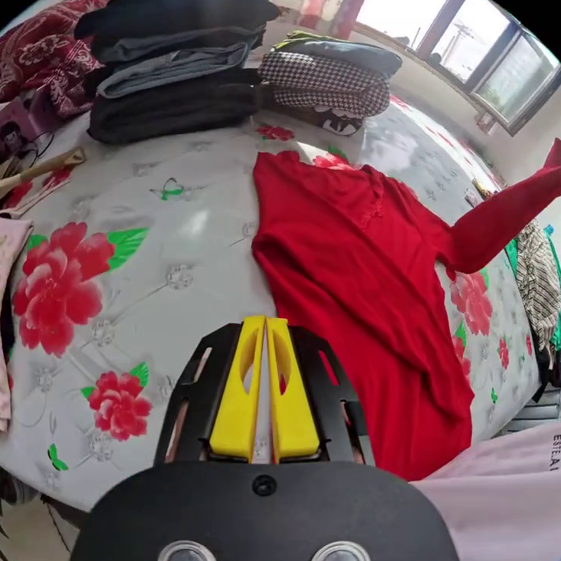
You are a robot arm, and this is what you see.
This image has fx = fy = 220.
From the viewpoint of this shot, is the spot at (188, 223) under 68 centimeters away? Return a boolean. true
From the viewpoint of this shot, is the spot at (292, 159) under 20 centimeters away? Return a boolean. false
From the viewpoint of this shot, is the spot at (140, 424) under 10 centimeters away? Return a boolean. false
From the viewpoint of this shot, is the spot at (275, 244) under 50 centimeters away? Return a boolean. true
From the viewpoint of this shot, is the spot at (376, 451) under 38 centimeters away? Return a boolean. true
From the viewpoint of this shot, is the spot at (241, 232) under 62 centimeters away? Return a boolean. true
